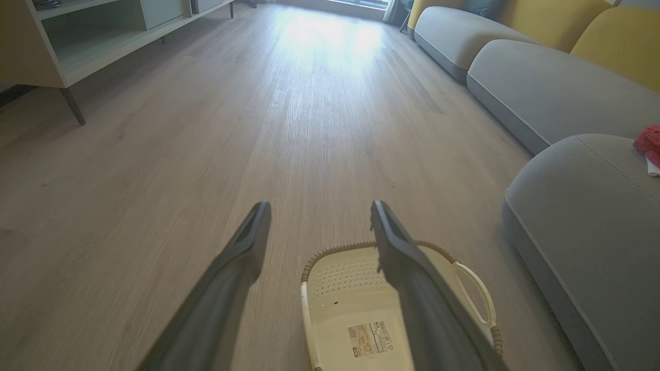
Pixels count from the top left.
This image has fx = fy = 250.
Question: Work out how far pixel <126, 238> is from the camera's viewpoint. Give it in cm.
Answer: Roughly 58.1 centimeters

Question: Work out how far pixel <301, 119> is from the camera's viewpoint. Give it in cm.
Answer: Roughly 108.6 centimeters

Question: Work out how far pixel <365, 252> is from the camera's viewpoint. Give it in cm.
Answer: Roughly 45.5 centimeters

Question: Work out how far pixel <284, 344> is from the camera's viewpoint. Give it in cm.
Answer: Roughly 46.4 centimeters

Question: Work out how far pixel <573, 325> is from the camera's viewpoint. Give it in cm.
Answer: Roughly 47.5 centimeters

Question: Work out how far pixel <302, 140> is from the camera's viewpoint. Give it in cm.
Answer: Roughly 96.8 centimeters

